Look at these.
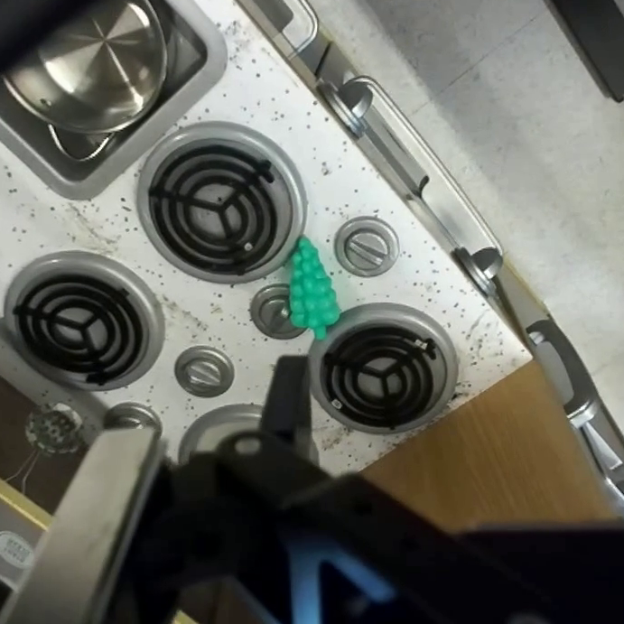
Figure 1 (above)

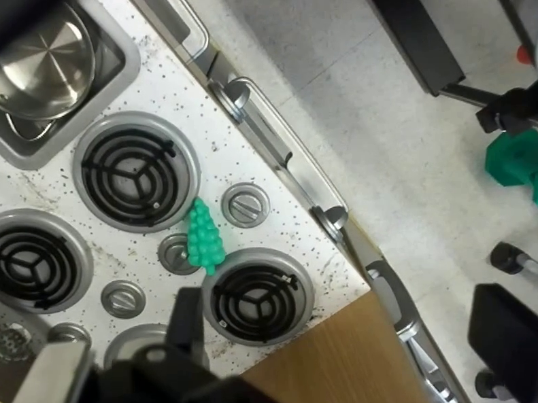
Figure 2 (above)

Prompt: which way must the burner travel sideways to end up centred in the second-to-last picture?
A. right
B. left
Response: A. right

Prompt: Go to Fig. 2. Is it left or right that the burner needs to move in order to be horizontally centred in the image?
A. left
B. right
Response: B. right

